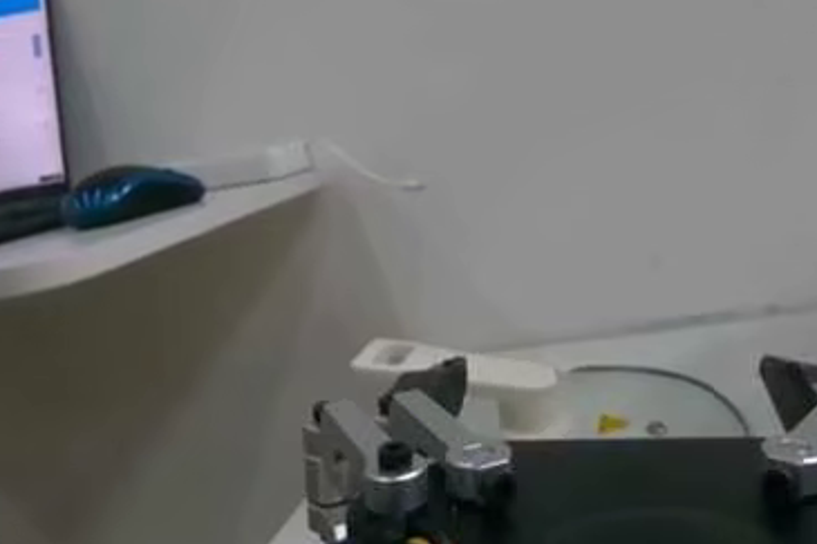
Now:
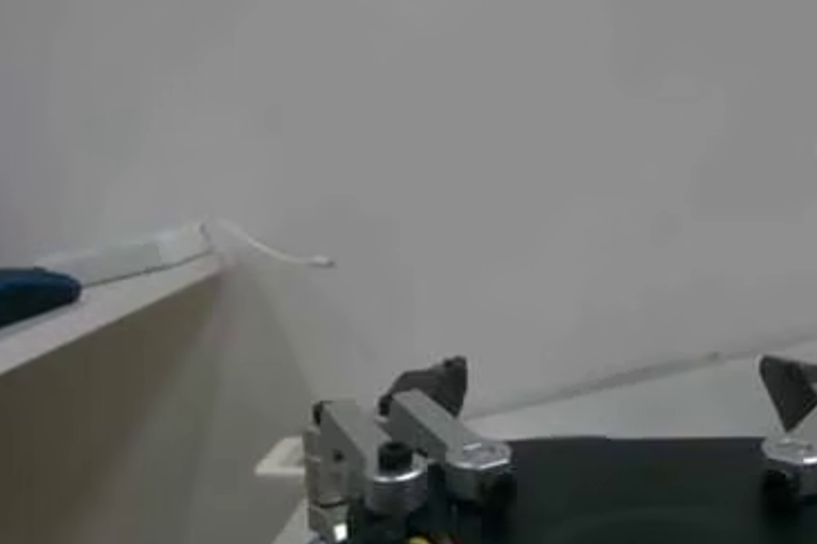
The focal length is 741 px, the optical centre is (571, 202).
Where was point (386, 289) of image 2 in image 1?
[468, 216]
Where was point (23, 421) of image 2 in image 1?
[140, 308]
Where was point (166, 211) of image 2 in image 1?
[274, 128]
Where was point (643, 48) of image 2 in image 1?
[733, 2]
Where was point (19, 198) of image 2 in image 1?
[145, 106]
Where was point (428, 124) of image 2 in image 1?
[519, 62]
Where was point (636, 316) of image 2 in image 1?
[703, 262]
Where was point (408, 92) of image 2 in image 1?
[502, 31]
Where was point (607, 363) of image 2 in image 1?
[671, 304]
